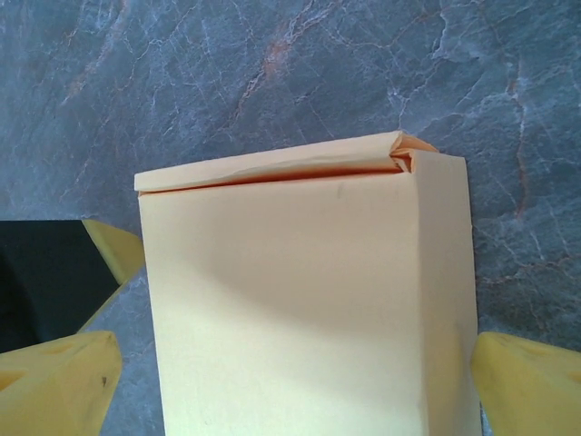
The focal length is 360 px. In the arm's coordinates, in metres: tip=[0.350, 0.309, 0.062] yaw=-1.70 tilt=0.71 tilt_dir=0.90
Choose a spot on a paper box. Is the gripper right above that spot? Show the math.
Paper box: at (311, 270)
Spot straight below the gripper: (295, 348)
Gap right in the picture: about 0.005 m
Gap up in the picture: about 0.022 m
Picture right, in the arm's axes = (cos(yaw), sin(yaw)) = (cos(-1.70), sin(-1.70)) = (-0.129, -0.992)
Picture up, in the arm's axes = (-sin(yaw), cos(yaw)) = (0.992, -0.129)
Move = gap right * picture right + gap up * picture up = 0.005 * (-0.129, -0.992) + 0.022 * (0.992, -0.129) = (0.021, -0.008) m
Target = tip + move = (0.350, 0.309) + (0.021, -0.008) = (0.371, 0.301) m
Length of the move = sqrt(0.021^2 + (-0.008)^2) = 0.022 m
Lined up (within 0.02 m)? 0.022 >= 0.02, so no
